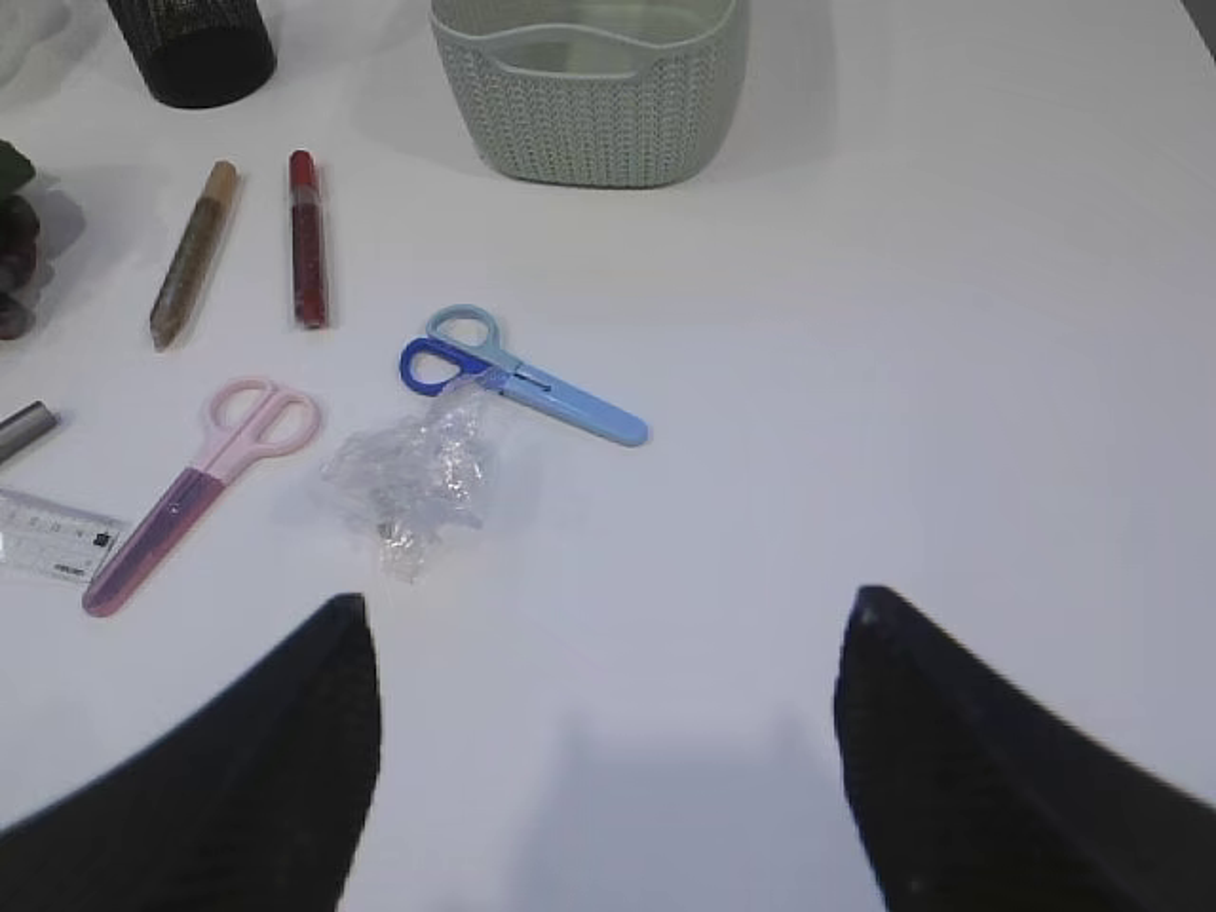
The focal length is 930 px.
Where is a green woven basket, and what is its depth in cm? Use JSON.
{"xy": [591, 86], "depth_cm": 44.2}
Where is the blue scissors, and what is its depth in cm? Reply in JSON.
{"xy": [523, 380], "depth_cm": 42.1}
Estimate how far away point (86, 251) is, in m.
0.50
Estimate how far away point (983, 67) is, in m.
0.56
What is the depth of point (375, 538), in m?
0.38
